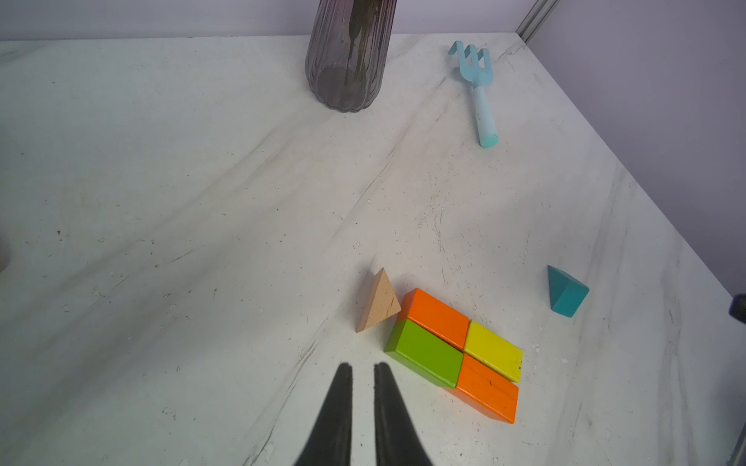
Fingertips to the tan triangle near x=382, y=305, what's the distance (millimeters)?
approx. 142 mm
How much lateral travel brings the tool tip in line with the orange block near x=423, y=309 (millimeters)?
53 mm right
How far is the orange block near x=423, y=309 in front of your fingers, counting only the direction they point (millimeters)?
approx. 125 mm
If you want to line up with the yellow block near x=485, y=346, is it a left or a right move?
right
In the approach direction, what's the distance between the fingertips and the yellow block near x=485, y=346 (millimeters)?
approx. 112 mm
